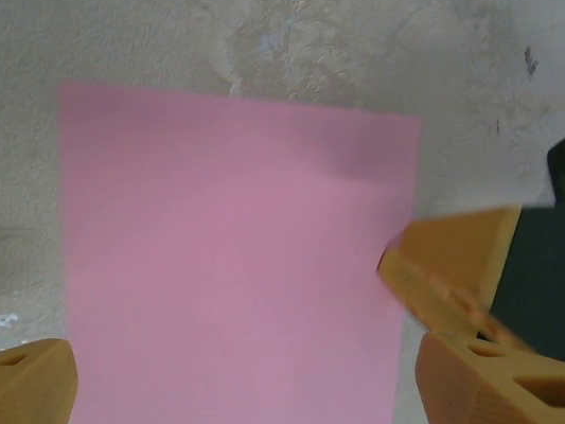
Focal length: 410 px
Query: Distance of the pink paper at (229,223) from the gripper fingertips? No need to be exact.
Result: Approx. 3 inches.
